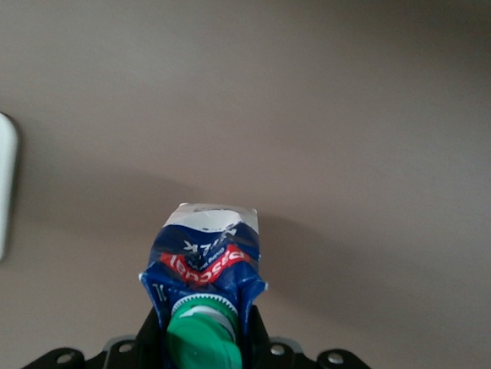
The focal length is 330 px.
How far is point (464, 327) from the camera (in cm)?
43.5
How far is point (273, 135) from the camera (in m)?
0.40
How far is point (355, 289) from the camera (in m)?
0.43
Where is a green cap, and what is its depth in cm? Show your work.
Location: (203, 327)
Endpoints: (166, 340), (236, 340)
Size in the image = 236 − 166 = 70 px
Actual size ≈ 2.8 cm
Depth = focal length × actual size / size in the image = 330 × 2.8 / 70 = 13.2 cm
